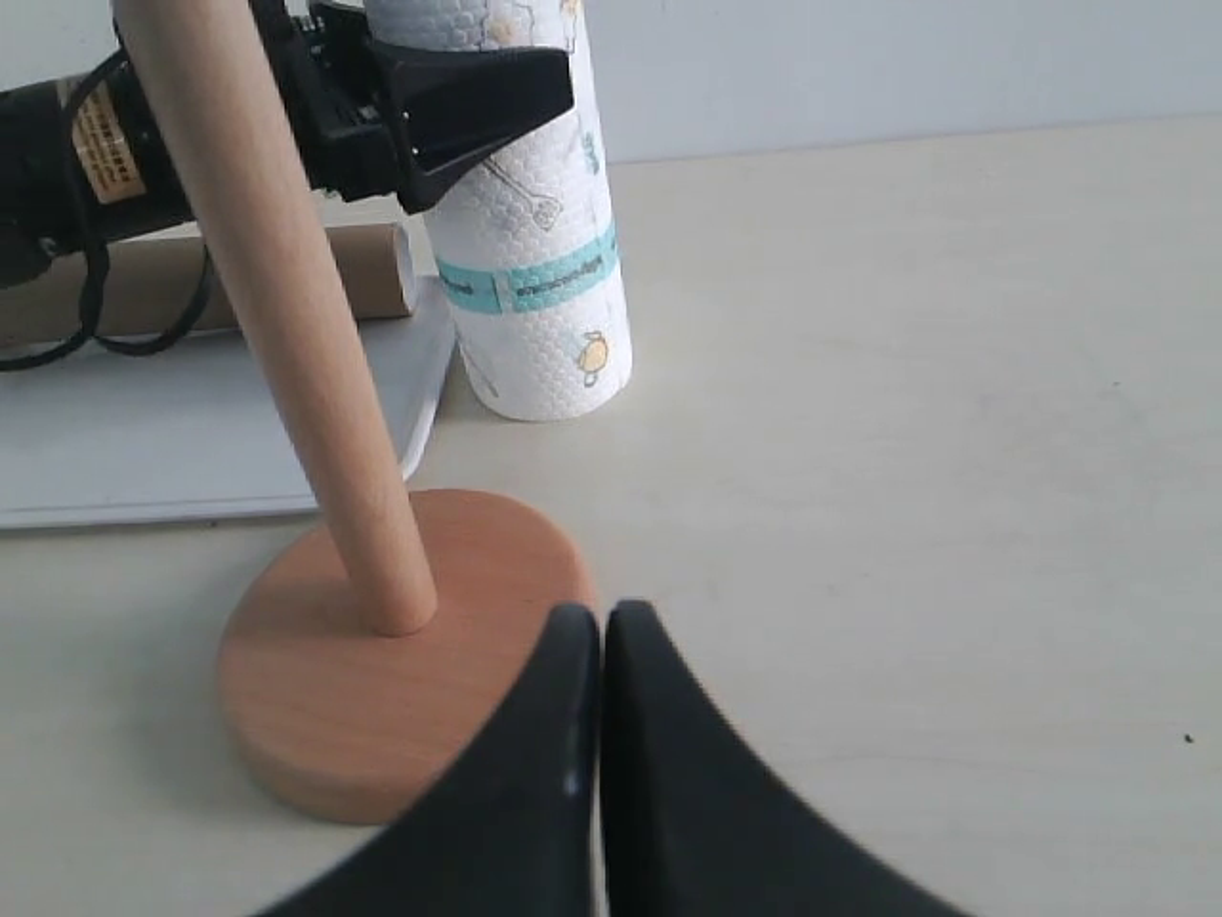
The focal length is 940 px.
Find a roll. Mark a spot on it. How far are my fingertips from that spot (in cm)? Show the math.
Where the fingertips would meet: at (603, 670), depth ~ 12.0 cm
Roll: at (524, 239), depth ~ 38.3 cm
Ahead = object depth - fingertip depth = 38.3 - 12.0 = 26.3 cm
Right of the fingertips ~ -3.4 cm
Down from the fingertips ~ -10.5 cm
Straight-line distance = sqrt(ahead**2 + right**2 + down**2) = sqrt(26.3**2 + (-3.4)**2 + (-10.5)**2) = 28.5 cm
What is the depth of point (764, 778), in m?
0.079
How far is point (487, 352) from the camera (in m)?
0.419
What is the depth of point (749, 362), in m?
0.454
